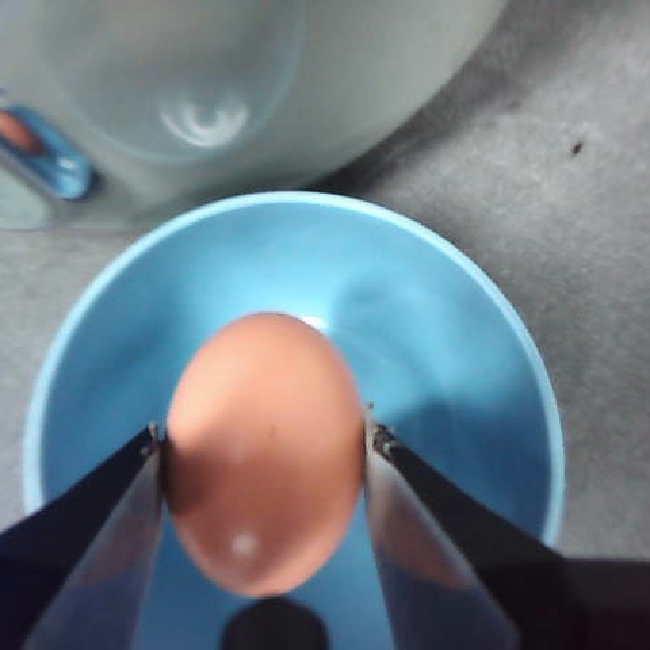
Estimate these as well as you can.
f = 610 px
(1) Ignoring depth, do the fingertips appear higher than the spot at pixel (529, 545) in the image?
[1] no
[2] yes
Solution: [2]
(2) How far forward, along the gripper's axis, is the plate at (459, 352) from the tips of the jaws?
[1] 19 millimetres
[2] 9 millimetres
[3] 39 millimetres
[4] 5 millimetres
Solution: [3]
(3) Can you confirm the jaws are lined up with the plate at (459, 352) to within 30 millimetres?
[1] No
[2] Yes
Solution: [1]
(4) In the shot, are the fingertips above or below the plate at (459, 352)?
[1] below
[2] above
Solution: [1]
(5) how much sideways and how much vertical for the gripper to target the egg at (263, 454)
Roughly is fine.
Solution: left by 1 millimetre, up by 10 millimetres
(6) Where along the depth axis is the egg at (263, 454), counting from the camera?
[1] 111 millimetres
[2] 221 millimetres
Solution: [1]
